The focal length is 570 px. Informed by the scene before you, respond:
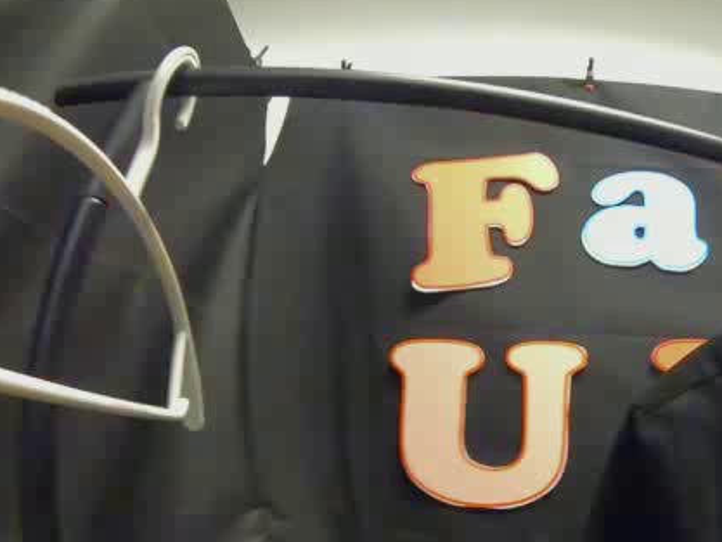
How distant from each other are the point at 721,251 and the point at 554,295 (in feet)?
1.049

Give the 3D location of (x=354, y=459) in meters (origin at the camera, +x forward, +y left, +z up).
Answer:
(0.945, 0.027, -0.374)

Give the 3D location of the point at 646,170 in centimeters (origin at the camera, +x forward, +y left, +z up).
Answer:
(93.6, -51.7, 23.5)

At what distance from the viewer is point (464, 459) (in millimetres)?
859

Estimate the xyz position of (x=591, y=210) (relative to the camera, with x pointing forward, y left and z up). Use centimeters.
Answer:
(93.7, -40.5, 13.4)

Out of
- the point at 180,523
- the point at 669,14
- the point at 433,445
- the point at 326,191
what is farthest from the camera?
the point at 669,14

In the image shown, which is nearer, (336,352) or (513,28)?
(336,352)

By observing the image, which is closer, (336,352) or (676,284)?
(676,284)

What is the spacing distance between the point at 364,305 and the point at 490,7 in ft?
4.122

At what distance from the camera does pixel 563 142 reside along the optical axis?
1.014 m

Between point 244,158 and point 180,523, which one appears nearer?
point 180,523

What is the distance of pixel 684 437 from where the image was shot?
266mm

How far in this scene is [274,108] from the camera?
4.099 feet

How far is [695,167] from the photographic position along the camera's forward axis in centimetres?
90.8

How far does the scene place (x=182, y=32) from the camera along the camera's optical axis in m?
0.849

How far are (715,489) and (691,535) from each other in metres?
0.035

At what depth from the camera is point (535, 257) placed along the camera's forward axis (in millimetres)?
936

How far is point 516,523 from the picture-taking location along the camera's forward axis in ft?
2.641

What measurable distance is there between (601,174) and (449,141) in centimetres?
31.1

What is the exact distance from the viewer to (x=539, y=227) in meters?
0.954

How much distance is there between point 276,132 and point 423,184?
0.396 m

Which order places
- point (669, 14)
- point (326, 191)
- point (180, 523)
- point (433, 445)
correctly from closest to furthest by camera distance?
1. point (180, 523)
2. point (433, 445)
3. point (326, 191)
4. point (669, 14)

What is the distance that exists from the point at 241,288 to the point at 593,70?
906mm
